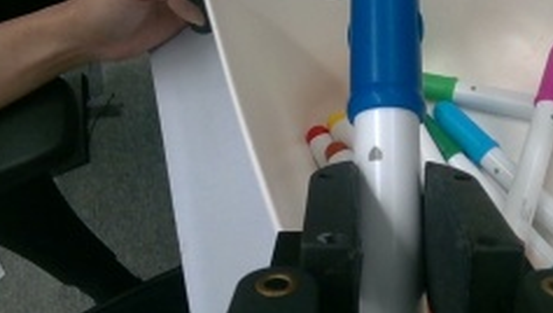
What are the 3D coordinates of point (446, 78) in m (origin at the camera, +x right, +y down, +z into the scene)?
(0.105, -0.048, 0.303)

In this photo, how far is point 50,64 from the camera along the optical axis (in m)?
0.39

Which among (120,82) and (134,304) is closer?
(134,304)

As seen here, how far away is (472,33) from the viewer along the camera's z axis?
0.31m

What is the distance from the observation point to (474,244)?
68mm

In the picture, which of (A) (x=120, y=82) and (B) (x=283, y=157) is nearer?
(B) (x=283, y=157)

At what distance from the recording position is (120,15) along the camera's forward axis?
362 millimetres

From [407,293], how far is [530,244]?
0.624 feet

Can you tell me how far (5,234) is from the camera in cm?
48.1

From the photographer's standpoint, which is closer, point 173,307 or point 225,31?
point 225,31

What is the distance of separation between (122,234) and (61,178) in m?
0.27

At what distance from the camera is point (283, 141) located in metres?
0.23

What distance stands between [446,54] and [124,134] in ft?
3.77

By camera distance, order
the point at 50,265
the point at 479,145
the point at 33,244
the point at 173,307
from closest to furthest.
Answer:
1. the point at 479,145
2. the point at 173,307
3. the point at 33,244
4. the point at 50,265

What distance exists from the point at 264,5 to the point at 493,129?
0.499 ft

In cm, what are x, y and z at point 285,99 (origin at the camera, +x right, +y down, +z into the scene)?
(0.6, -3.1, 28.1)

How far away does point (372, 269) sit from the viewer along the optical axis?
8.8 cm

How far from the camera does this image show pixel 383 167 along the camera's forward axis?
0.09m

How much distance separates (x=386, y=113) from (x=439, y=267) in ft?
0.11

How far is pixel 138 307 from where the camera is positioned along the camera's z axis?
1.535 feet

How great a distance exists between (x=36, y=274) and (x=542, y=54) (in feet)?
4.03

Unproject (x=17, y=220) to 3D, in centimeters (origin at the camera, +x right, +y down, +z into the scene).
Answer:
(-22.3, 5.6, 46.9)

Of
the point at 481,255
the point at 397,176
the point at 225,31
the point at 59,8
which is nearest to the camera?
the point at 481,255
